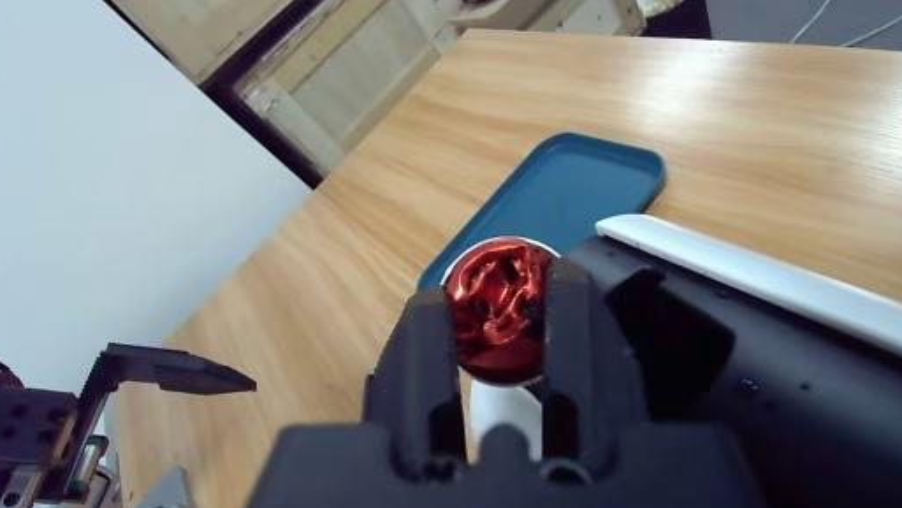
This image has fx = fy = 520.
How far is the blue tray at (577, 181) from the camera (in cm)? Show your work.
Physical size ≈ 24.0 cm
Edge pixels: (429, 265), (640, 149)
Size in pixels = √((640 - 429)² + (265 - 149)²) = 241 px
Depth = focal length · physical size / size in pixels = 520 · 24.0 / 241 = 51.8 cm
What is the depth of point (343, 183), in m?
0.80
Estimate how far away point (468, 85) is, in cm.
77.0
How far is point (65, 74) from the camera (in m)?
0.66
